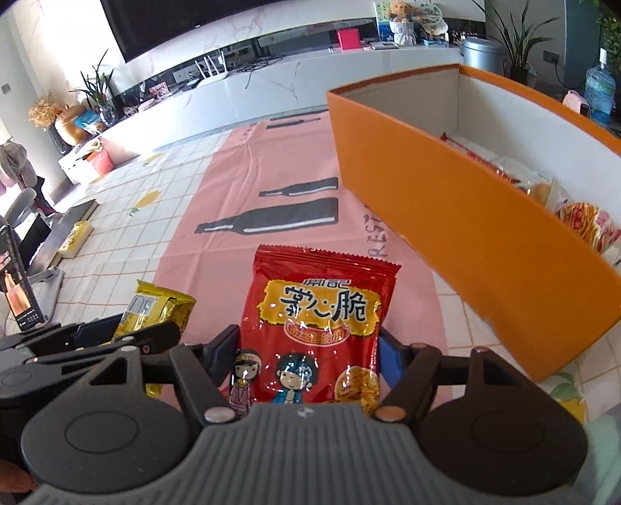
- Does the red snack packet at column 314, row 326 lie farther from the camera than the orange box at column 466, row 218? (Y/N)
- N.
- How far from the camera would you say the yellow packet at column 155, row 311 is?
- About 182 mm.
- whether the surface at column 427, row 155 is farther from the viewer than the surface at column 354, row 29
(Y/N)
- N.
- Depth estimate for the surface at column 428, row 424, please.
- About 51 mm.
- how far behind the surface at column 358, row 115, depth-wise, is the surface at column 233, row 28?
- About 1125 mm.
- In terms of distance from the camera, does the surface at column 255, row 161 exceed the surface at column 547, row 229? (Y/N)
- Y.
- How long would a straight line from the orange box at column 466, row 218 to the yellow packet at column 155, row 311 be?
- About 217 mm.
